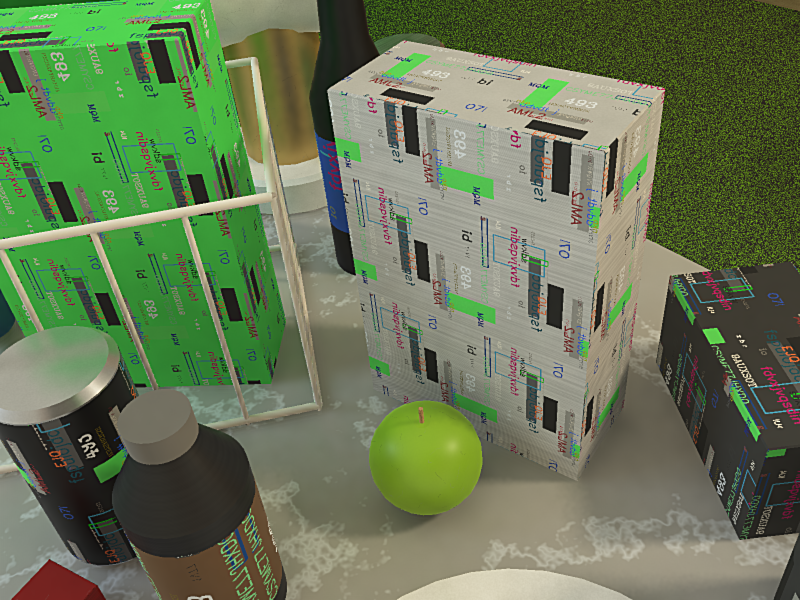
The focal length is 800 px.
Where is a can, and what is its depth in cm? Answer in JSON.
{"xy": [69, 433], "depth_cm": 36.8}
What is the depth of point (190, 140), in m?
0.418
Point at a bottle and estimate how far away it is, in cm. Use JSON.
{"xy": [193, 506], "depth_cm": 33.1}
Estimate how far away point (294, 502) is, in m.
0.457
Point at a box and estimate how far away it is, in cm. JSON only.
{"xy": [740, 387], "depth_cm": 39.8}
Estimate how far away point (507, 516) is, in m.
0.437
